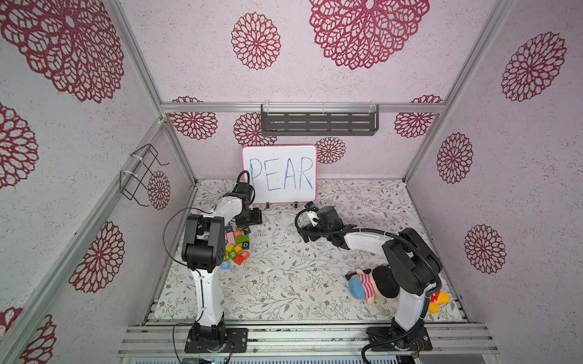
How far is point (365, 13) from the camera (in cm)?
72.4
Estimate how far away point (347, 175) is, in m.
1.281
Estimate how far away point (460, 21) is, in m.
0.743
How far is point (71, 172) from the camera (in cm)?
58.7
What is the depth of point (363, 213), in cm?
110.5
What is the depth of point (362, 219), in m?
1.077
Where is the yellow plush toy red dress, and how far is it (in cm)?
(437, 298), 79.4 cm
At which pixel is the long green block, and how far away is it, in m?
(239, 240), 0.995 m
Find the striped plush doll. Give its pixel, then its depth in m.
(376, 284), 0.806 m
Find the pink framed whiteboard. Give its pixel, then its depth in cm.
(277, 174), 107.0 cm
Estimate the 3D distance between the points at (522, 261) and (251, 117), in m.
1.072
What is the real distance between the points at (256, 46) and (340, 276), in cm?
91.0
